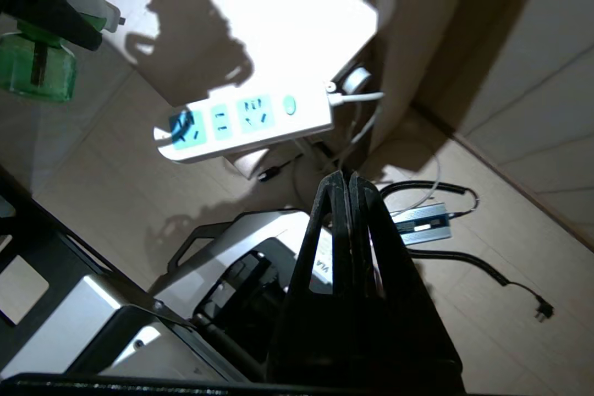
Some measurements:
**Question:** What is the longest dimension of the power strip seen at [248, 120]?
**Answer:** I make the power strip seen at [248, 120] about 16.2 cm.

**Question:** Edge to edge, how wide is the power strip seen at [248, 120]?
**Answer:** About 5.4 cm across.

